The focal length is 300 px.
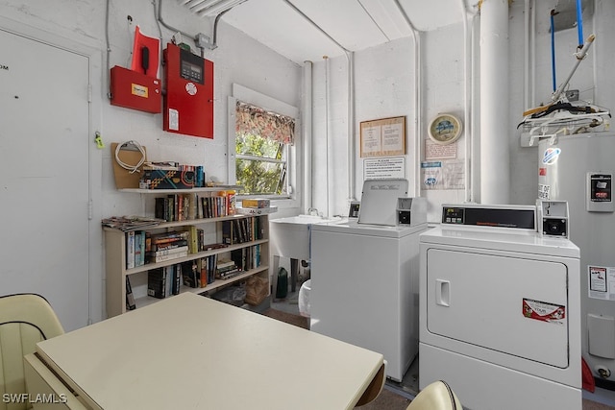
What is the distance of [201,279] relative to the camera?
102 inches

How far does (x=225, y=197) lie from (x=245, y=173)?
785mm

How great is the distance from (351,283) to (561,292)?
1.19 metres

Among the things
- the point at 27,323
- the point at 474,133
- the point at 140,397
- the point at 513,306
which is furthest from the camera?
the point at 474,133

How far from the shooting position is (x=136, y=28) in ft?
7.41

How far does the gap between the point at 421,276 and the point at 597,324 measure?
4.16ft

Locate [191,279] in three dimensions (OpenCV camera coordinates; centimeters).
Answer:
(-100, 65, 260)

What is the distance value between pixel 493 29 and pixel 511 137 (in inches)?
38.3

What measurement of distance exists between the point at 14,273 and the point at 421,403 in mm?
2332

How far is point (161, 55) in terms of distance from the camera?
2535 millimetres

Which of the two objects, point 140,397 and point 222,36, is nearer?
point 140,397

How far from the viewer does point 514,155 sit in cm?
282

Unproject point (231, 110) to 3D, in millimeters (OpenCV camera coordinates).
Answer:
(-799, -985, 3152)

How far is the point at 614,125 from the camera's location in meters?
2.42

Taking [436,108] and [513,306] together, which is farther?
[436,108]

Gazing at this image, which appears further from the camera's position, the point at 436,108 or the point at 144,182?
the point at 436,108

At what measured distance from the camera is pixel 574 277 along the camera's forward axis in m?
1.48

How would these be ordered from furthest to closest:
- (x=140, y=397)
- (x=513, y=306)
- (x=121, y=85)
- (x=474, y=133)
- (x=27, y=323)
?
(x=474, y=133)
(x=121, y=85)
(x=513, y=306)
(x=27, y=323)
(x=140, y=397)

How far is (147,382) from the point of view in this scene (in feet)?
2.78

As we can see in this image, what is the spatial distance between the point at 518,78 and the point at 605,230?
62.3 inches

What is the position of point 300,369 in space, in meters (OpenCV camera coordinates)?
(-0.02, 0.50, 0.91)

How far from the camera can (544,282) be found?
1548 mm

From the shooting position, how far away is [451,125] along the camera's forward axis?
122 inches
